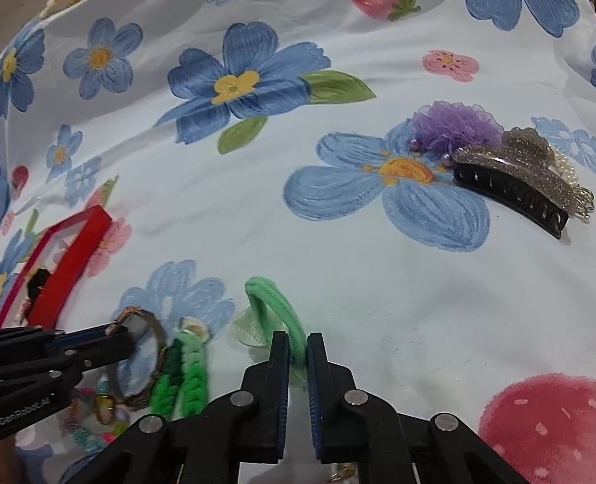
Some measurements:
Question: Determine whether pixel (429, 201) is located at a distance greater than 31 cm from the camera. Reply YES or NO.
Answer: NO.

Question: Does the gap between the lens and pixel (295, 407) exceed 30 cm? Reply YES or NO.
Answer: NO.

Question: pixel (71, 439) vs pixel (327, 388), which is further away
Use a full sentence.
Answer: From the camera's viewpoint, the farther of pixel (71, 439) and pixel (327, 388) is pixel (71, 439).

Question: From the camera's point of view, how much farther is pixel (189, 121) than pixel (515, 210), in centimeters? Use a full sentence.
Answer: Along the optical axis, pixel (189, 121) is offset behind pixel (515, 210) by 21.3 cm.

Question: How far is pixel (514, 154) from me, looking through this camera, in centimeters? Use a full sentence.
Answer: From the viewpoint of this photo, pixel (514, 154) is 15.3 cm away.

